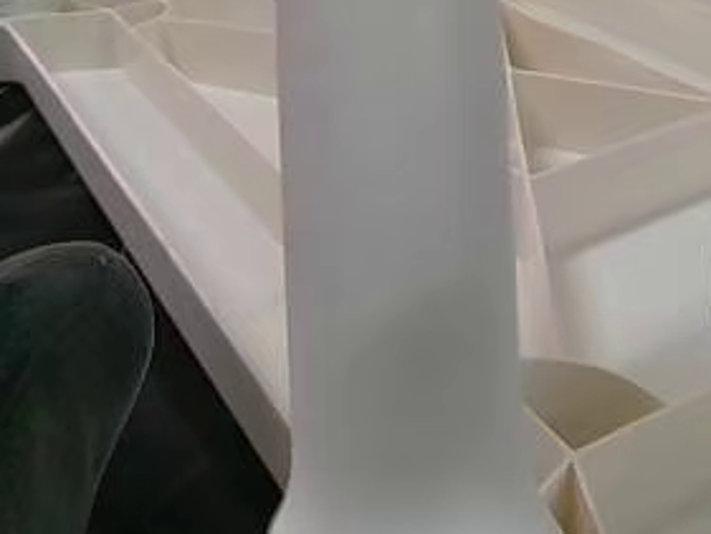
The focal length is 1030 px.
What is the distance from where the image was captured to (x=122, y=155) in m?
0.423

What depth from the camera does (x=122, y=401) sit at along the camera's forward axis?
0.096 meters

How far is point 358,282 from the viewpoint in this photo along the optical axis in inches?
5.32

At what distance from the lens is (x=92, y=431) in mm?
85

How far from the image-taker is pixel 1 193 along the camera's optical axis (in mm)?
409

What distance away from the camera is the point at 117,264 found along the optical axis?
0.322 feet

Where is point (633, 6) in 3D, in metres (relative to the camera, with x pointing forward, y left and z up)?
(0.519, -0.144, 0.135)

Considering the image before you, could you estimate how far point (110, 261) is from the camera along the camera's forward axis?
9.7cm

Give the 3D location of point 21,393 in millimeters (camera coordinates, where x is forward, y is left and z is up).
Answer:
(74, 24, -9)

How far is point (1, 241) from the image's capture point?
379 millimetres

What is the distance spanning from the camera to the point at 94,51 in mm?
515
